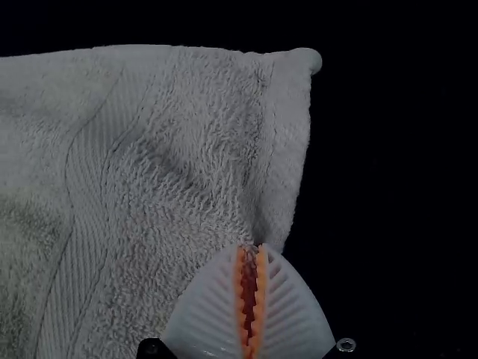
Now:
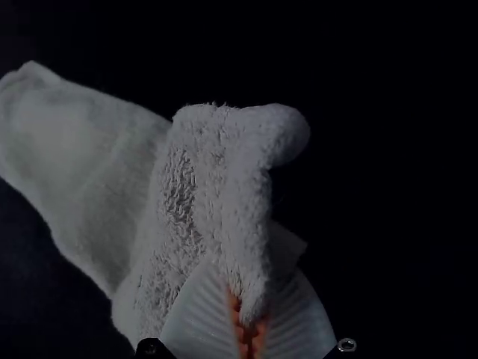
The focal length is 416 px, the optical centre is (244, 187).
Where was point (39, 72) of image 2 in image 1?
out of view
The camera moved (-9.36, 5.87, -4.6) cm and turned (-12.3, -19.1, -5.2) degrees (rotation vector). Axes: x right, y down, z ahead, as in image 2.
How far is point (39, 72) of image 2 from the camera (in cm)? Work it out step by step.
Same point in image 1: out of view, so can't triangulate
Depth by eye ~ 30.0 cm
